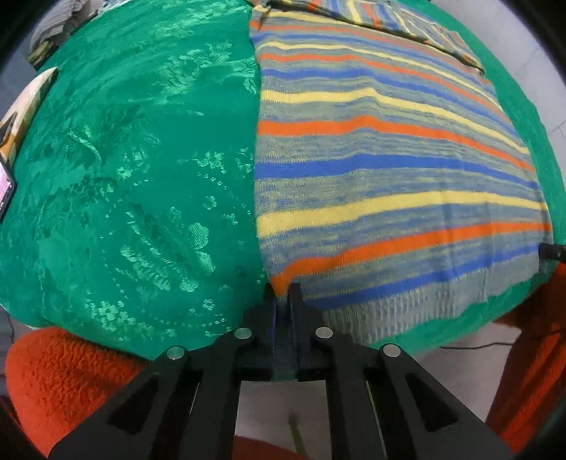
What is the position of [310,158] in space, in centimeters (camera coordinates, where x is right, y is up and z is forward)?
(2.0, 4.8, 13.3)

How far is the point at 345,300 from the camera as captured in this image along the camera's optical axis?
4.60 inches

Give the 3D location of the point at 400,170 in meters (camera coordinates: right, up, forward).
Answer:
(0.085, 0.043, 0.131)

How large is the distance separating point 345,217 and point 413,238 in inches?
1.96

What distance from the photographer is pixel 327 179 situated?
13.0 cm

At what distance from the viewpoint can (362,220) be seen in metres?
0.125

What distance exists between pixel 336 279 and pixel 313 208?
0.043 m

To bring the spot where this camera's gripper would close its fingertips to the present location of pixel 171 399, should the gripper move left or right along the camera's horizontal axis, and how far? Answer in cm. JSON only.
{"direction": "left", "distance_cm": 3.2}

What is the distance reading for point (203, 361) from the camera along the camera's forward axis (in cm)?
6.5

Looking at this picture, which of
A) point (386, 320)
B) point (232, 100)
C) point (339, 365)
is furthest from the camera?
point (232, 100)

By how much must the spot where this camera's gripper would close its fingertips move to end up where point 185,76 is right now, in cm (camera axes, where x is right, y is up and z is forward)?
(-8.8, 18.2, 2.4)

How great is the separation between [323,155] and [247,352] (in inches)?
4.72

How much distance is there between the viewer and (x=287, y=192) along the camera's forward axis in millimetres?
128

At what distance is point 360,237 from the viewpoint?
12.3 centimetres

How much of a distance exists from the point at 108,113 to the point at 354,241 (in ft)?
0.820

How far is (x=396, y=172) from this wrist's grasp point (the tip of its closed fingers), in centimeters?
11.1

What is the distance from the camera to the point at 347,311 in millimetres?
116

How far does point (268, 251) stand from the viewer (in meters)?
0.121

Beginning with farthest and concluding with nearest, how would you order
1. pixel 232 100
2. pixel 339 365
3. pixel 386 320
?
pixel 232 100 > pixel 386 320 > pixel 339 365

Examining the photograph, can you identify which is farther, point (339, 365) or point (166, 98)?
point (166, 98)

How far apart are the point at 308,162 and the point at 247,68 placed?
0.376 feet

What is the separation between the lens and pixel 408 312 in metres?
0.115

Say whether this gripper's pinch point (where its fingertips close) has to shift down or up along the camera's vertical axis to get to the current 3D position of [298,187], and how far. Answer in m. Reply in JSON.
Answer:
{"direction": "up", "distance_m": 0.062}

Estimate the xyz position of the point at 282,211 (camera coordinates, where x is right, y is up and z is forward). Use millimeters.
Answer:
(2, 13, 126)

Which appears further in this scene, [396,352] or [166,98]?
[166,98]

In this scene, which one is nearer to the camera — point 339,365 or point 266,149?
point 339,365

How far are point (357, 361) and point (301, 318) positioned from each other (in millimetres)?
32
